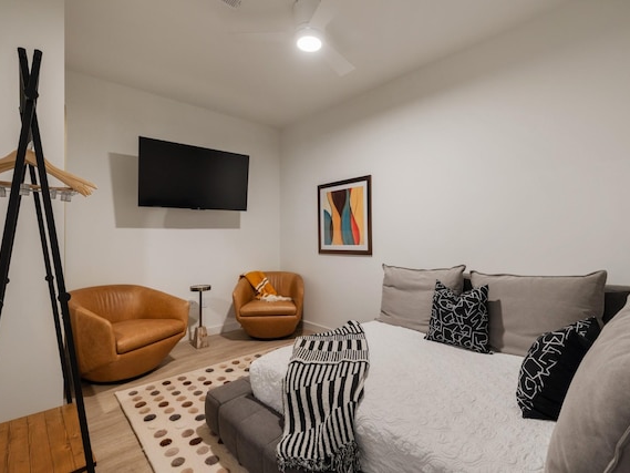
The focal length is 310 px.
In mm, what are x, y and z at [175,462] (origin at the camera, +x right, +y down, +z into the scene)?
(-743, 1211, 1700)

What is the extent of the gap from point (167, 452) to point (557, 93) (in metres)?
3.36

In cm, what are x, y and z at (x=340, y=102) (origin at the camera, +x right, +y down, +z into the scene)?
(31, -159, 367)

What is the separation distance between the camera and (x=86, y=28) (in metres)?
2.46

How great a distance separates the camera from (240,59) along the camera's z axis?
2816mm

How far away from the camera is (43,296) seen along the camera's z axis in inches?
76.4

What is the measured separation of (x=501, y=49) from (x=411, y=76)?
800mm

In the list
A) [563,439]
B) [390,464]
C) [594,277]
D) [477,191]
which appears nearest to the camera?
[563,439]

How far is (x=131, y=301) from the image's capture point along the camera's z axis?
3.21 m

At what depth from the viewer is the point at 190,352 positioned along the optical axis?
3352 millimetres

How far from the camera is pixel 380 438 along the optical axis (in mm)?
1166

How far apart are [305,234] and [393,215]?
145 centimetres

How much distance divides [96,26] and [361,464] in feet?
10.9

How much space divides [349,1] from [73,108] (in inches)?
110

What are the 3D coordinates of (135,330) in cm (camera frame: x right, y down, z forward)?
(-153, 80, 273)

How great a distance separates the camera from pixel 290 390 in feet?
4.86

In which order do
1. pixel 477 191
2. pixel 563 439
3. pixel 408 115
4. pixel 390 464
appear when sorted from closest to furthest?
pixel 563 439
pixel 390 464
pixel 477 191
pixel 408 115

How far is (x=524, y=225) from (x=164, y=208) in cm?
359

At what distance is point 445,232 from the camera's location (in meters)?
2.69

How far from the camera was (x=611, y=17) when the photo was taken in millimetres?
1857

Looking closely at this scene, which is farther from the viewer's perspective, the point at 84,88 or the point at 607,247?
the point at 84,88

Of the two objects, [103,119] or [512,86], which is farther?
[103,119]
